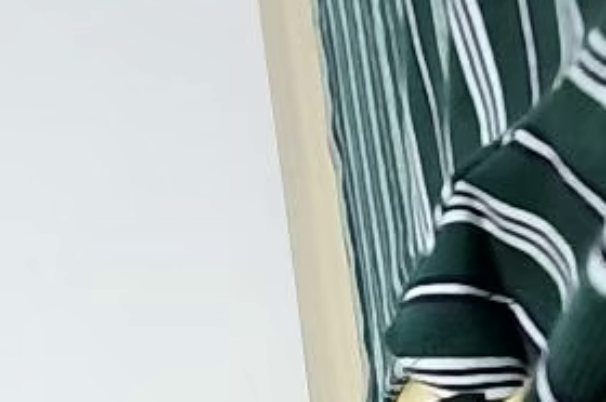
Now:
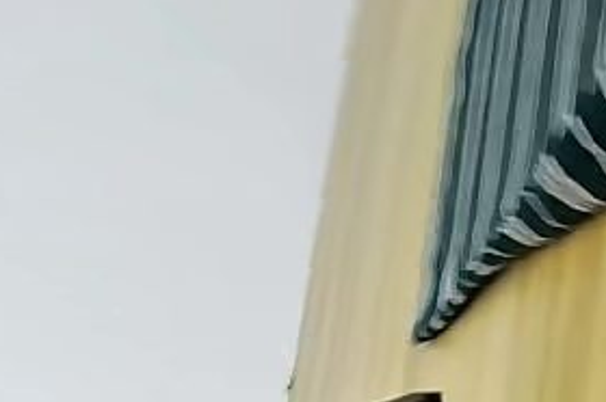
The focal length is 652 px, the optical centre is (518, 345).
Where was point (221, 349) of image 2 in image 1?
out of view
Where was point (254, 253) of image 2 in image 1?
[204, 391]
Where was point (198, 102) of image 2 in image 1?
[105, 260]
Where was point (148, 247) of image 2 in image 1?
out of view
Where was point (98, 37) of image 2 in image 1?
out of view
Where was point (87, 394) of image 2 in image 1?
out of view
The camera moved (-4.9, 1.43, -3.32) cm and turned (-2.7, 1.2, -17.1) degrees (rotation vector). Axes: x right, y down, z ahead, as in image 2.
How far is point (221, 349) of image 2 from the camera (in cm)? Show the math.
In image 1: out of view, so can't triangulate
Estimated depth ≈ 68.5 cm
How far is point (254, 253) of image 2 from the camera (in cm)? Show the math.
In image 1: (204, 391)
Lens distortion: small
Corrected for the turn = (204, 391) rotated by (2.7, -1.2, 17.1) degrees = (192, 264)
Shift in x = 192 − 254 = -62 px
Pixels from centre = 192 − 518 = -326 px
Depth = (focal length × move right − pixels from centre × move ahead) / shift = (652 × (-4.9) − (-326) × (-3.32)) / (-62) = (-3194.8 − 1082.32) / (-62) = -4277.12 / (-62) = 69.0 cm
